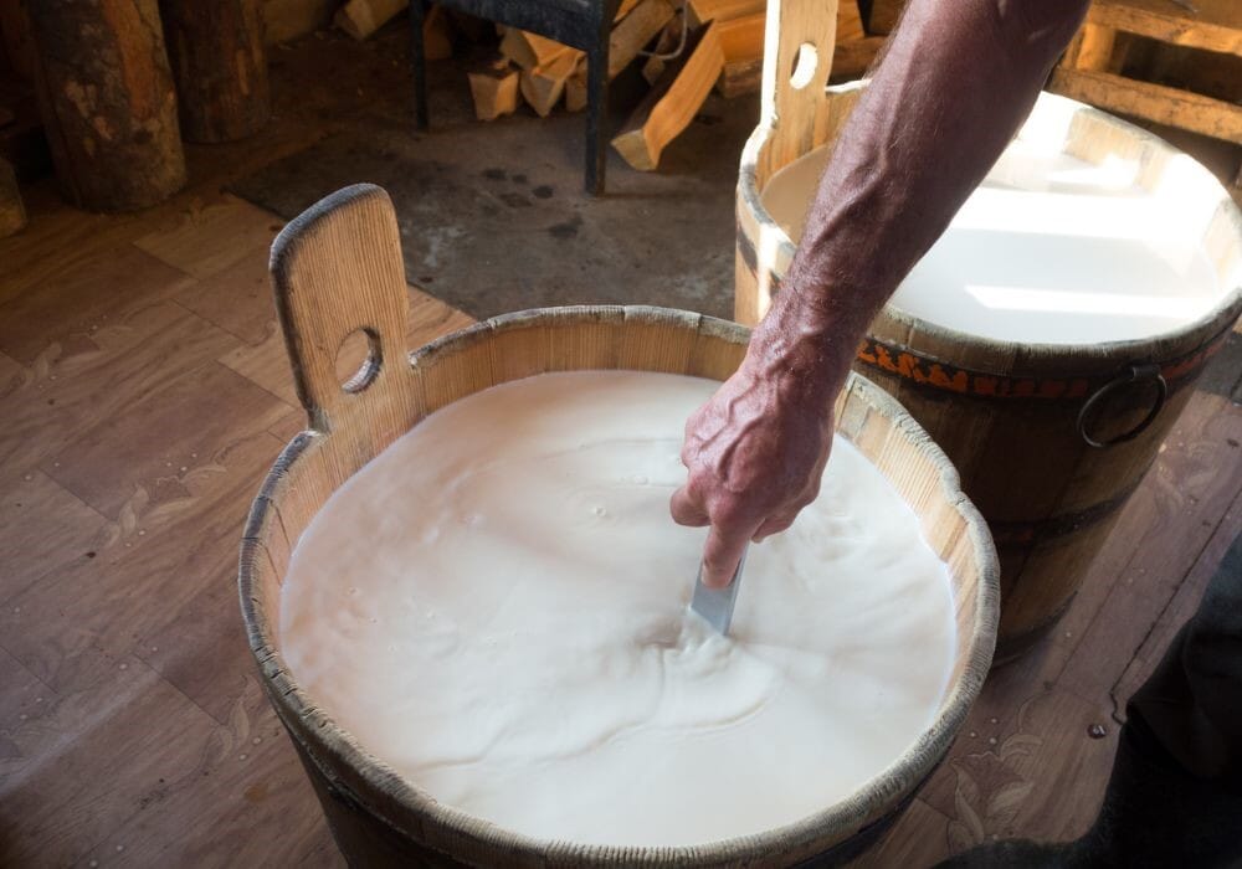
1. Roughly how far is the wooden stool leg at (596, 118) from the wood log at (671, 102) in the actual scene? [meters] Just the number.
0.25
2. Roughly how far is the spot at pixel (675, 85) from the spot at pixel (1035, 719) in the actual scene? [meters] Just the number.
1.44
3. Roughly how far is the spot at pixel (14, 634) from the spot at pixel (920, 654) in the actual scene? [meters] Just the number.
1.10
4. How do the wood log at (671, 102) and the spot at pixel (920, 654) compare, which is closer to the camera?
spot at pixel (920, 654)
